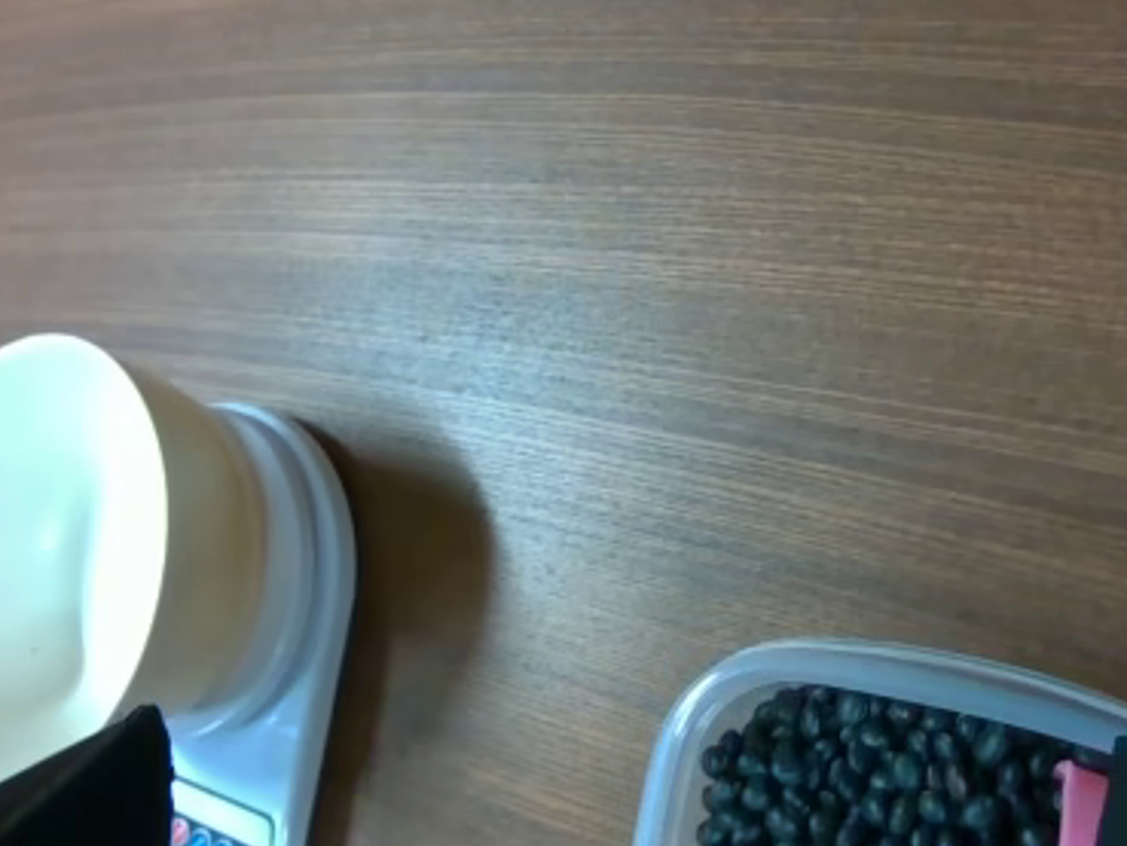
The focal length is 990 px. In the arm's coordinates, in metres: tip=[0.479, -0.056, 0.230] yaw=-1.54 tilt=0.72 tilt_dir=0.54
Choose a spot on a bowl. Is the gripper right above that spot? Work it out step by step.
Bowl: at (22, 554)
Going straight down, the gripper lands at: (923, 668)
Gap right in the image ≈ -0.379 m
Gap up in the image ≈ 0.033 m
Image right, in the arm's axes = (cos(yaw), sin(yaw)) = (cos(-1.54), sin(-1.54)) = (0.031, -1.000)
Image up, in the arm's axes = (-sin(yaw), cos(yaw)) = (1.000, 0.031)
Move = gap right · image right + gap up · image up = -0.379 · (0.031, -1.000) + 0.033 · (1.000, 0.031) = (0.021, 0.380) m
New position = tip + move = (0.479, -0.056) + (0.021, 0.380) = (0.500, 0.324) m
Distance to move = √(0.021² + 0.380²) = 0.381 m
Lined up (within 0.02 m)? 0.381 ≥ 0.02, so no
